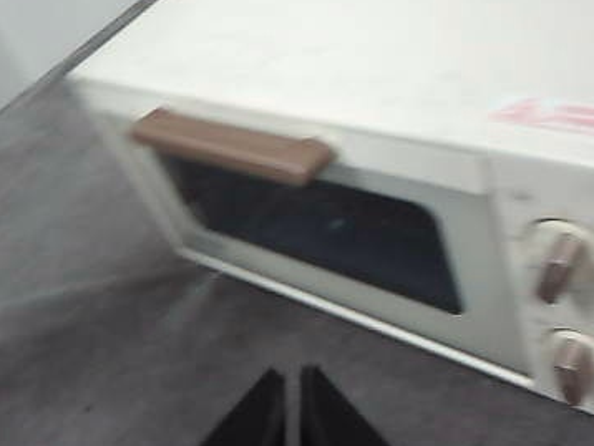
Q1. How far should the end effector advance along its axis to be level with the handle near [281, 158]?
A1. Approx. 0.252 m.

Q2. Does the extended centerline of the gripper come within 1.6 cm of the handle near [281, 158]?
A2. Nope.

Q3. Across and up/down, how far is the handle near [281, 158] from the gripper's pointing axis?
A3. Left 0.004 m and down 0.037 m.

